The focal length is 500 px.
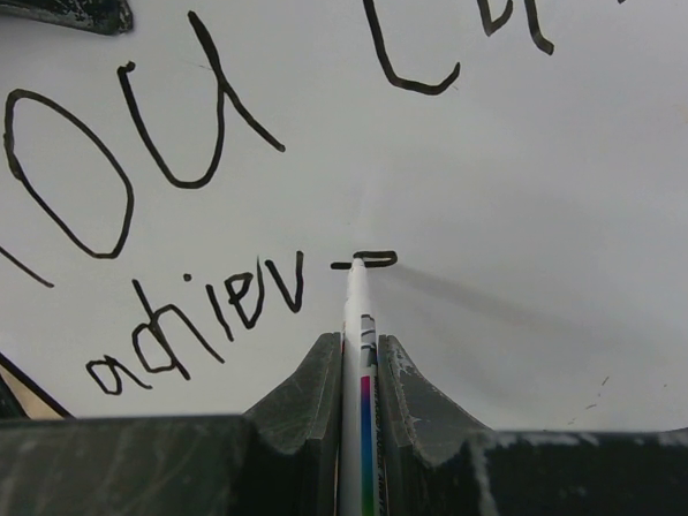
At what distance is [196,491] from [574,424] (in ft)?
0.810

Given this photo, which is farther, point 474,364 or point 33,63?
point 474,364

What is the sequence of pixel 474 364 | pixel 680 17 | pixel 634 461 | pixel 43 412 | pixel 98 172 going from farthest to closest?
pixel 43 412 > pixel 474 364 > pixel 98 172 > pixel 680 17 > pixel 634 461

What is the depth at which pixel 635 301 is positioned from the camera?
194mm

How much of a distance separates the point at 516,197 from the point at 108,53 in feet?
0.469

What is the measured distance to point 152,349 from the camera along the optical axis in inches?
9.24

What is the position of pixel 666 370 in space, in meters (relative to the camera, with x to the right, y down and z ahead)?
(0.143, 0.050, 0.213)

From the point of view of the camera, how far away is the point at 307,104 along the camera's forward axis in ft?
0.539

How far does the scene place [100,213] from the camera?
195 millimetres

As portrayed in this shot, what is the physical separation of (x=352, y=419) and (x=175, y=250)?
0.391ft

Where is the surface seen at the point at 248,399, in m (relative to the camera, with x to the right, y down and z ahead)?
(-0.047, 0.069, 0.247)

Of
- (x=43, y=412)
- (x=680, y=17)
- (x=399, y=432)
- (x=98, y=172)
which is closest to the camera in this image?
(x=399, y=432)

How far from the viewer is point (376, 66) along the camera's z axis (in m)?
0.155

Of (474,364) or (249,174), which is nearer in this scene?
(249,174)

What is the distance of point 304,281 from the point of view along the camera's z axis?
0.205 meters

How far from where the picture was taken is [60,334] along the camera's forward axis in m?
0.234

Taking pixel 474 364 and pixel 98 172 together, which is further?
pixel 474 364

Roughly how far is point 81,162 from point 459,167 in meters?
0.135

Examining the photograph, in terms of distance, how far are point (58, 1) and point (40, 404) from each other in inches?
15.49

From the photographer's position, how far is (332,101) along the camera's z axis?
0.163 metres

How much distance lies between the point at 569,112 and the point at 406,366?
0.335 feet

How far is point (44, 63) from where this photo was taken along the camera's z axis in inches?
6.47

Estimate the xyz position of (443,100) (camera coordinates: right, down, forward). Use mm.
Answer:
(32, -50, 159)
